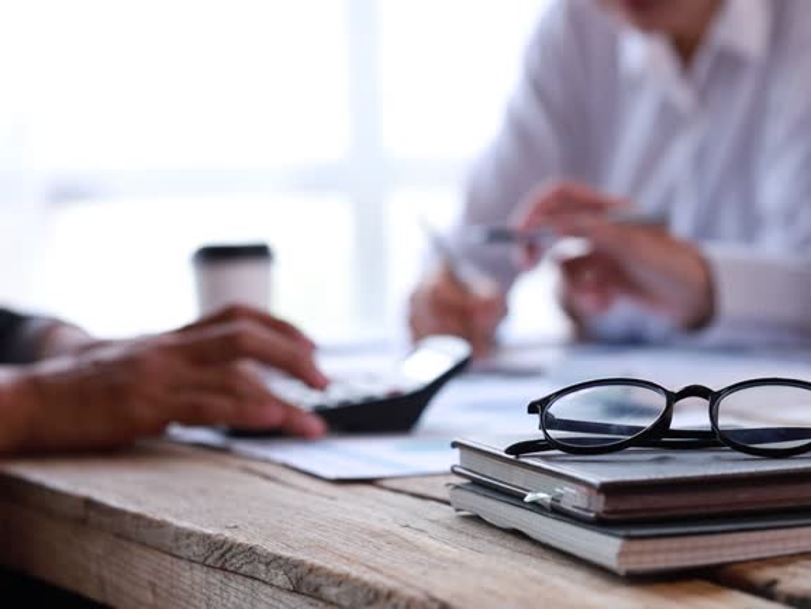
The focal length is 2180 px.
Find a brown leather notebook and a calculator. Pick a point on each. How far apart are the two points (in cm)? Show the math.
Brown leather notebook: at (693, 478), depth ~ 80.3 cm
Calculator: at (380, 389), depth ~ 121.3 cm
Difference in the image plane ~ 14.6 cm
Depth difference = 121.3 - 80.3 = 41.0 cm
Straight-line distance = sqrt(difference in the image plane**2 + depth difference**2) = sqrt(14.6**2 + 41.0**2) = 43.5 cm
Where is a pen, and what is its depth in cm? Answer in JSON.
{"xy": [549, 233], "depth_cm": 159.4}
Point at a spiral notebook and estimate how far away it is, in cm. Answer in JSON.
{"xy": [738, 529], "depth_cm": 80.0}
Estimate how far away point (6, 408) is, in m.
1.178
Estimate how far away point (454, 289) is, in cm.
176.4
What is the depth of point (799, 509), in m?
0.824
